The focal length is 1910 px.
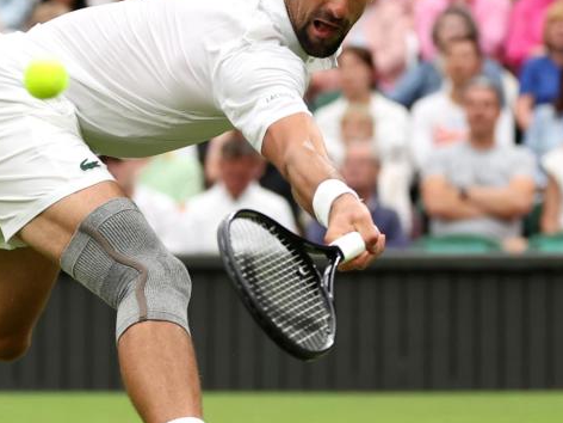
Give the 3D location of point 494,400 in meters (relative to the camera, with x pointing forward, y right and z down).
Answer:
(10.99, 1.22, 1.08)

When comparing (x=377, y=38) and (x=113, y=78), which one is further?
(x=377, y=38)

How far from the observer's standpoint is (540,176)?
12.7 m

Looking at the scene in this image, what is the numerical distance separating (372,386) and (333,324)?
7.35 m

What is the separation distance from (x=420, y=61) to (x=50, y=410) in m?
4.77

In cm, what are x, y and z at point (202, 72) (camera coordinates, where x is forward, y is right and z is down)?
(507, -21, -37)

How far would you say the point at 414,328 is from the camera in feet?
38.2

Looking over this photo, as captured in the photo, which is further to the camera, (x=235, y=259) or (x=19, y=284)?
(x=19, y=284)

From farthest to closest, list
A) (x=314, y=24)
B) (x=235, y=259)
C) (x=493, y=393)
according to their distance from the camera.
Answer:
(x=493, y=393) > (x=314, y=24) > (x=235, y=259)

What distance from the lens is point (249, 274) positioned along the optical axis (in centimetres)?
427

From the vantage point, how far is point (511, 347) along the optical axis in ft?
38.1

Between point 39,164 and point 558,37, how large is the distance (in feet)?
28.4

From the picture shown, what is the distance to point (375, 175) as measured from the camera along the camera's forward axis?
11818mm

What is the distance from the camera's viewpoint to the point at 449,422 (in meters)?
9.52

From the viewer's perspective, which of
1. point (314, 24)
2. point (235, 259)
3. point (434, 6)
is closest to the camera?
point (235, 259)

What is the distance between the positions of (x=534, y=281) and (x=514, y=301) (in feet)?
0.57

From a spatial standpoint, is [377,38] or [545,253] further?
[377,38]

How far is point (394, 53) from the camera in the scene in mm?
14021

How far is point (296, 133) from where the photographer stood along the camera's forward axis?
4629 millimetres

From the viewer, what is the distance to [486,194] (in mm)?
12026

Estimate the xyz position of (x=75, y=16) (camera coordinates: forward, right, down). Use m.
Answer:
(5.44, -0.59, -0.56)

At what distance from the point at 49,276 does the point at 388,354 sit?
20.2ft

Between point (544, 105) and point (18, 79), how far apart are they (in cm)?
821
